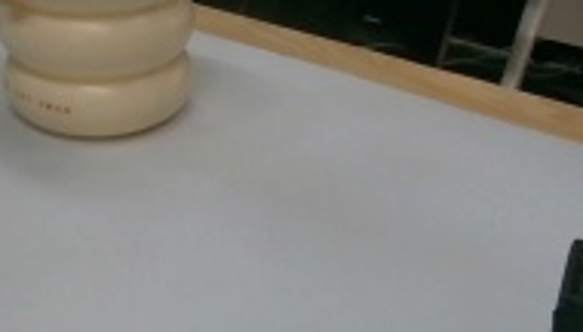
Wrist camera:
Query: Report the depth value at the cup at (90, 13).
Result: Close to 304 millimetres.
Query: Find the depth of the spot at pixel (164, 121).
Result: Somewhere near 364 millimetres.
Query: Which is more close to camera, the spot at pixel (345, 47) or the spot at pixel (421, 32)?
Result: The spot at pixel (345, 47) is the nearer one.
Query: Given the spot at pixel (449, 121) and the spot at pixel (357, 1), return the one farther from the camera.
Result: That would be the spot at pixel (357, 1).
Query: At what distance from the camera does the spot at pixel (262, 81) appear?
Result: About 419 millimetres from the camera.
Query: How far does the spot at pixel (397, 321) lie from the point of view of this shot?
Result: 251 millimetres from the camera.
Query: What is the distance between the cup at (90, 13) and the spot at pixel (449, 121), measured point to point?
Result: My estimate is 209 millimetres.
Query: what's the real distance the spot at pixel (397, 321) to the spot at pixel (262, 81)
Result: ~209 millimetres
